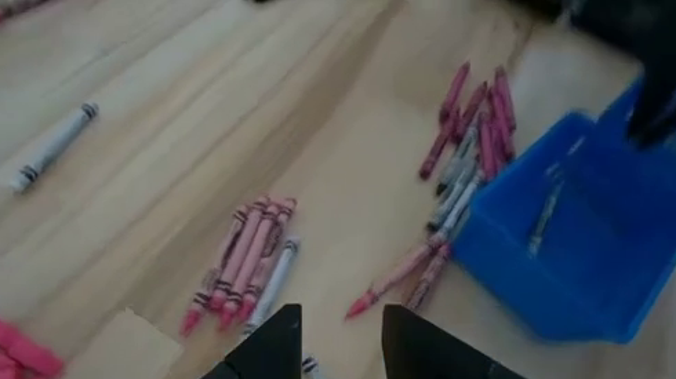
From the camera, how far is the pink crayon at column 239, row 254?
27.1 cm
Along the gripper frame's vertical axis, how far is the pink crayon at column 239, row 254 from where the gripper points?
down 4.0 cm
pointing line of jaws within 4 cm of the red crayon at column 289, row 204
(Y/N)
Y
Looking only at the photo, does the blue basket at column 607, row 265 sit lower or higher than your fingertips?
higher
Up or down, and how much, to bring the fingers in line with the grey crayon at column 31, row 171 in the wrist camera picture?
up 0.8 cm
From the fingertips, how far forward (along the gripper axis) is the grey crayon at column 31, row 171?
17.1 cm
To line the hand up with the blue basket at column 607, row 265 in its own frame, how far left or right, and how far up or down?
right 21.7 cm, down 7.0 cm
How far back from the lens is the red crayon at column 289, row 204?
29.7 cm
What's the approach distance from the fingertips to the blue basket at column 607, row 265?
21.4 cm
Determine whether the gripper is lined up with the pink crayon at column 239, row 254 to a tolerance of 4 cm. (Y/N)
N
